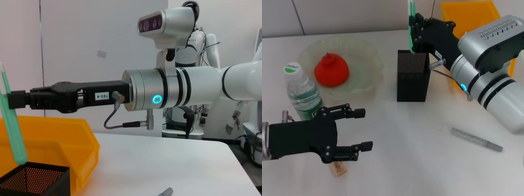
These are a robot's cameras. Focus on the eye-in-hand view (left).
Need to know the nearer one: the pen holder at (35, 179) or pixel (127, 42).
The pen holder at (35, 179)

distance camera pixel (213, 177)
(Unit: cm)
About 55.1 cm

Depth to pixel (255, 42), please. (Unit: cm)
About 250.6 cm

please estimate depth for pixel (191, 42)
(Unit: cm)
About 215.3 cm

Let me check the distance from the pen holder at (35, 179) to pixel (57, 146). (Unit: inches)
About 2.7 in

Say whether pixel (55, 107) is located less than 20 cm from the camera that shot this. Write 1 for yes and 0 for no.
0

